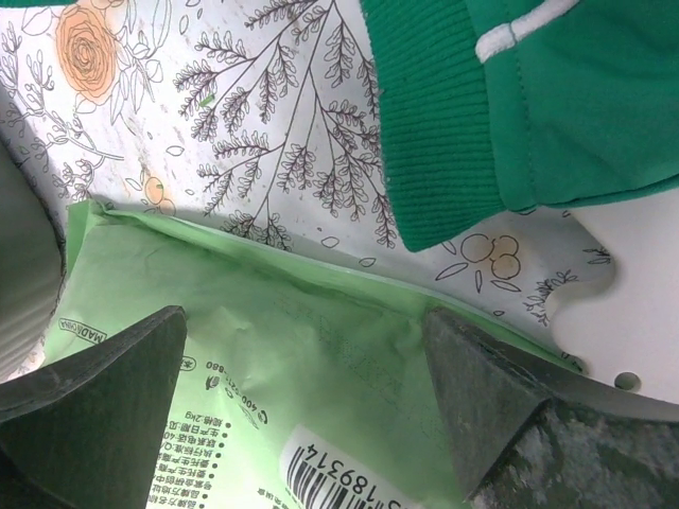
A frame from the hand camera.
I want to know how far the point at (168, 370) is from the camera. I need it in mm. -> 128 mm
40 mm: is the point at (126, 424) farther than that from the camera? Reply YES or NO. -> YES
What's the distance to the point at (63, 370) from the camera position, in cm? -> 8.7 cm
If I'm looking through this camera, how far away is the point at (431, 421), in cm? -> 14.2 cm
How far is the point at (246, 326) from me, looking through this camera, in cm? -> 15.9 cm
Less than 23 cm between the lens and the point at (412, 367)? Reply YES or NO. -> YES
